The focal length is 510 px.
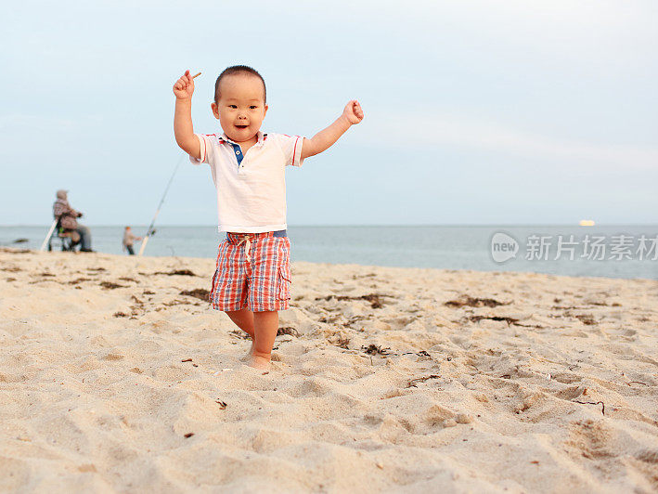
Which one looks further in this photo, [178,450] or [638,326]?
[638,326]

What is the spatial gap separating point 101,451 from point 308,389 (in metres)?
0.94

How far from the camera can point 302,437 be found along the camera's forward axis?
1755 mm

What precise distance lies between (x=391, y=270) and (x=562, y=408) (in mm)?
6956

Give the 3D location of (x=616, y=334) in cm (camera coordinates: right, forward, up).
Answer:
(204, 367, -62)

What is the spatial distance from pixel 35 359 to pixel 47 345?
0.30 m

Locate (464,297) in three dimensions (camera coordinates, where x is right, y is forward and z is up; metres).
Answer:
(1.45, 5.50, -0.54)

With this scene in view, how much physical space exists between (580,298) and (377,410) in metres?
4.57

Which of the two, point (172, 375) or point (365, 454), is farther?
point (172, 375)

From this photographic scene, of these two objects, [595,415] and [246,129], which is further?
[246,129]

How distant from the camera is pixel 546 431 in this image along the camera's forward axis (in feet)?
6.07

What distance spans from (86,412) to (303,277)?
5.08 m

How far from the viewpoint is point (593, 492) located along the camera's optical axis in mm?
1435

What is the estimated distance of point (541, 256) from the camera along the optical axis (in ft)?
60.2

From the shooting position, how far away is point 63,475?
4.70 ft

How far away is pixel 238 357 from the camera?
2.93m

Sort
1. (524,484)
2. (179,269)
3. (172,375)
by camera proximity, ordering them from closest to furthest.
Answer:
(524,484), (172,375), (179,269)

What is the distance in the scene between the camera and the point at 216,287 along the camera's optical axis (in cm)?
273

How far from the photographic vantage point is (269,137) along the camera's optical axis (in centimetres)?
276

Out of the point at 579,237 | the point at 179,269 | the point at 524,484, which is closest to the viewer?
the point at 524,484

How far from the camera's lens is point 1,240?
2768 cm

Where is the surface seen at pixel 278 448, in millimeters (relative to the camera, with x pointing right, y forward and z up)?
(-164, 1677, -656)

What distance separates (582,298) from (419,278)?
2.42 metres
